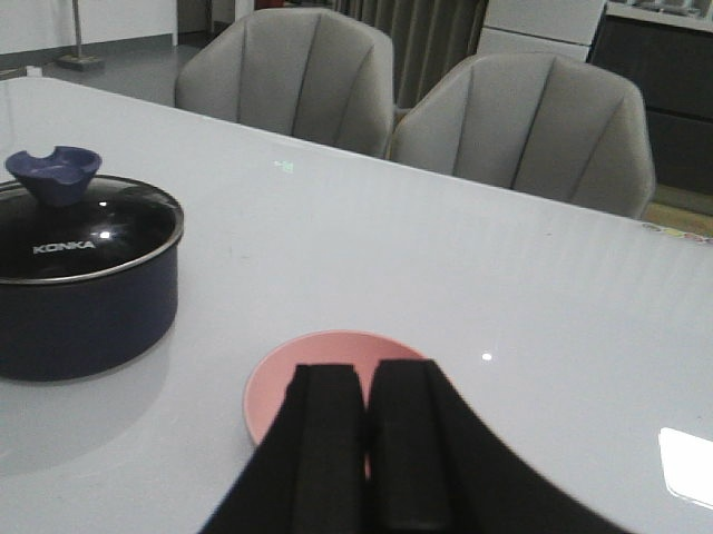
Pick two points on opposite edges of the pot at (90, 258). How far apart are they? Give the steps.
Real span ≈ 16.2 cm
Opposite edges: (91, 152), (91, 373)
Span in pixels = 373 − 152 = 221 px
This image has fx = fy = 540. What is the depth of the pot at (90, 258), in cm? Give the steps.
Distance from the camera = focal length × real span ÷ span in pixels = 540 × 16.2 ÷ 221 = 39.6 cm
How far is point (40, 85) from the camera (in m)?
1.01
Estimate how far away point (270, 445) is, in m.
0.08
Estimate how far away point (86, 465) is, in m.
0.34
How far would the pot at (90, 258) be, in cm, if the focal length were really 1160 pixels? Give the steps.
Distance from the camera = focal length × real span ÷ span in pixels = 1160 × 16.2 ÷ 221 = 85.0 cm
